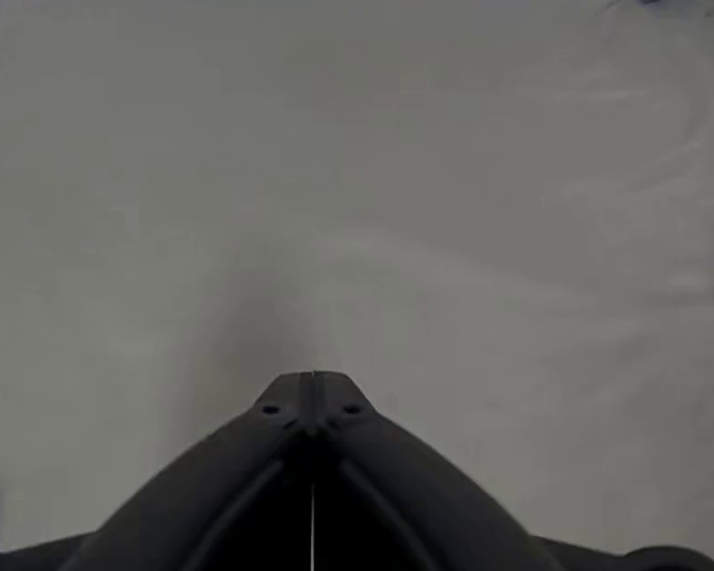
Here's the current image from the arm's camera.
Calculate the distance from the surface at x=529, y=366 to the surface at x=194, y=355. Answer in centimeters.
Approximately 28.6 cm
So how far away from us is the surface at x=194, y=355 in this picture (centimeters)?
Approximately 42.7 cm
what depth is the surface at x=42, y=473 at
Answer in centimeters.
Approximately 34.2 cm
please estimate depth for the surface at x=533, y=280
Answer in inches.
Approximately 19.7 in
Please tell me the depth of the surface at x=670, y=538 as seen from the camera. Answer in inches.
Approximately 13.4 in
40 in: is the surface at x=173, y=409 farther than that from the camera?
Nope
